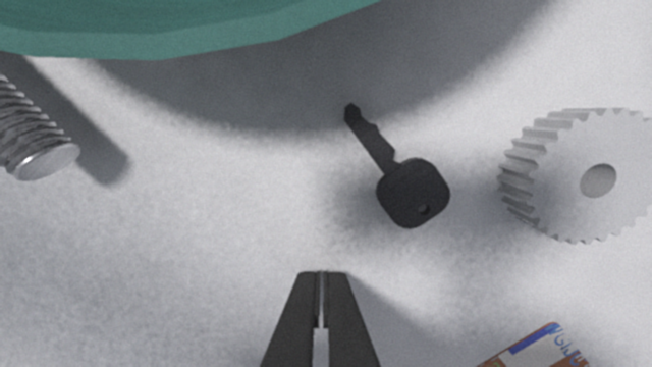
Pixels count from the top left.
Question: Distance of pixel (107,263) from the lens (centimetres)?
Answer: Pixel (107,263) sits about 10 cm away.

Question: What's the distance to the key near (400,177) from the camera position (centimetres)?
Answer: That's 9 cm.

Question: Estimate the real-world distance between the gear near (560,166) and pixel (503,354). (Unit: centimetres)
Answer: approx 8 cm

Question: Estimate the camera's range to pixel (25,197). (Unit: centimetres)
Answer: I'd say 9 cm.

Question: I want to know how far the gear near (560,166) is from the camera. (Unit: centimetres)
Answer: About 7 cm from the camera.

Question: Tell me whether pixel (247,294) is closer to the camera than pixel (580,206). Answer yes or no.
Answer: No

